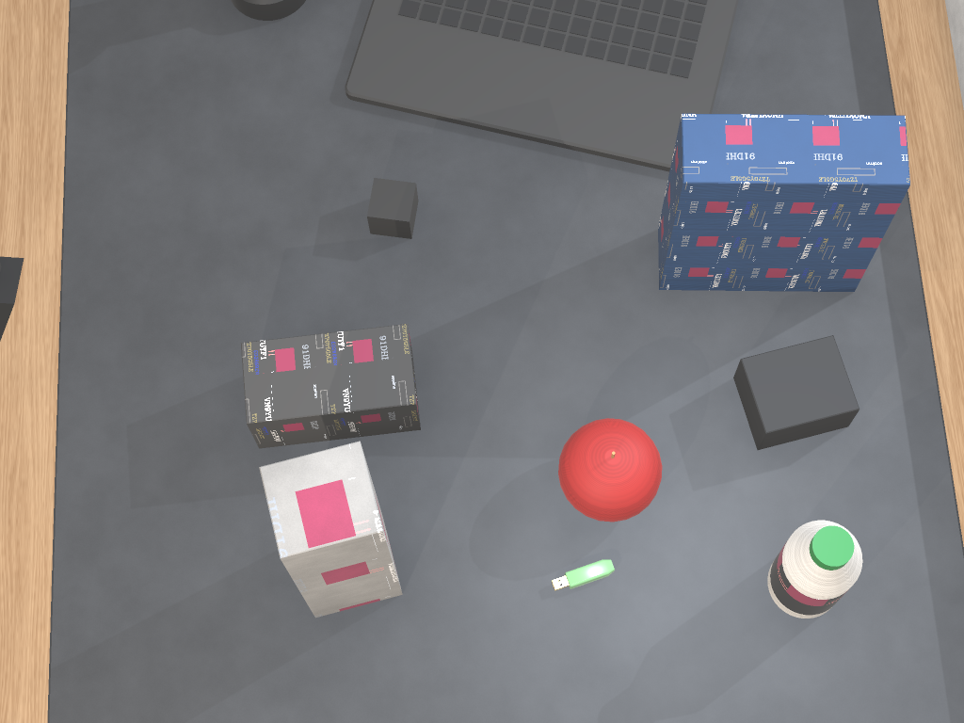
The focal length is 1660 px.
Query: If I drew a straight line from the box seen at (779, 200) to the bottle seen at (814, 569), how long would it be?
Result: 27 cm
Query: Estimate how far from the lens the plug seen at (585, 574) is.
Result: 131 cm
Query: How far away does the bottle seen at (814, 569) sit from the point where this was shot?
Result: 121 cm
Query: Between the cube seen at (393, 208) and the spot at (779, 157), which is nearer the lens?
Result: The spot at (779, 157)
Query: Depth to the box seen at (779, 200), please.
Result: 123 cm
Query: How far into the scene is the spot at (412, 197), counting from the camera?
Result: 139 cm
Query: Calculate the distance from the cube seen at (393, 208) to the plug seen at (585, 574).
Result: 34 cm
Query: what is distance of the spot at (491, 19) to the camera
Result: 147 cm
